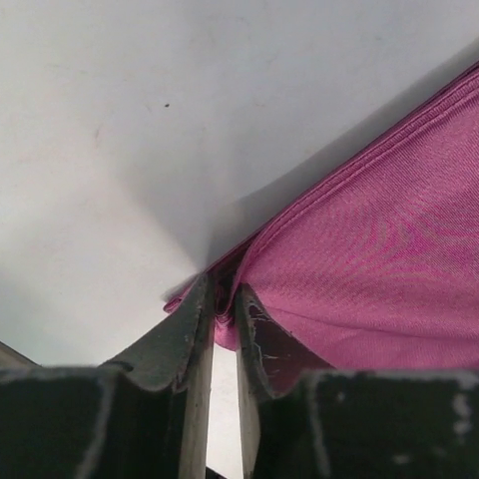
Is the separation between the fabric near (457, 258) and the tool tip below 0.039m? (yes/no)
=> No
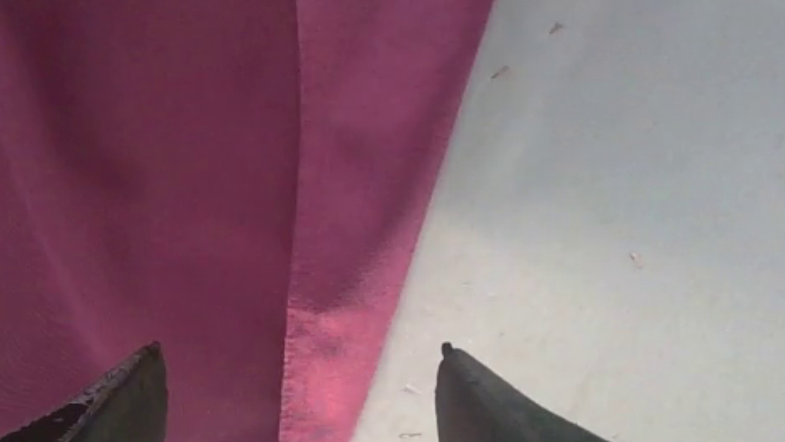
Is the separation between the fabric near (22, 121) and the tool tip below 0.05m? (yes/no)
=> No
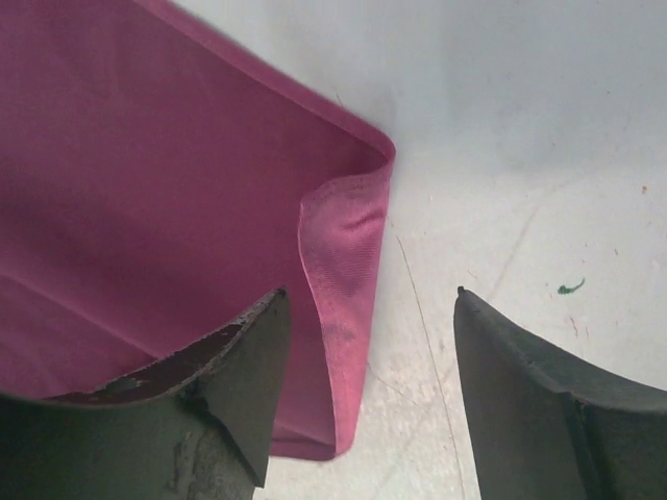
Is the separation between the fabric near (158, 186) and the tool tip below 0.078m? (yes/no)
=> No
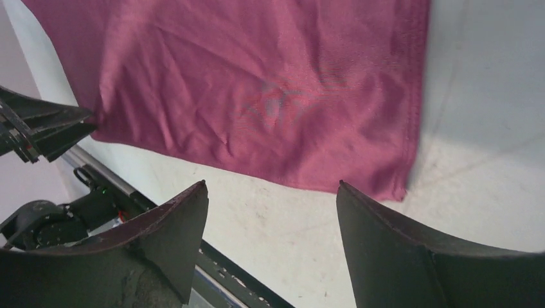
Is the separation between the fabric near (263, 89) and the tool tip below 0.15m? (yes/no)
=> Yes
